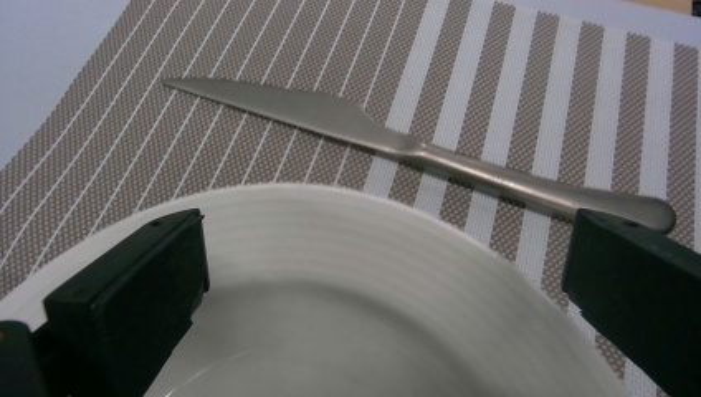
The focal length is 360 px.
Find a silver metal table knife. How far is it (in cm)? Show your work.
Location: (397, 146)
Edges: (196, 78), (672, 229)
Apparent span = √((672 − 196)² + (229 − 78)²) = 499 px
Physical span ≈ 21.9 cm
Distance from the camera = focal length × physical span / apparent span = 360 × 21.9 / 499 = 15.8 cm
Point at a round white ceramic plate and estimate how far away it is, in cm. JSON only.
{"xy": [348, 282], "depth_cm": 11.4}
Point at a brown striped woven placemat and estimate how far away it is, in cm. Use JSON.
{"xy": [273, 48], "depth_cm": 18.1}
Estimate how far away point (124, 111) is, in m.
0.168
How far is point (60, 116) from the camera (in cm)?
16.6
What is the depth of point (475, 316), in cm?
10.8
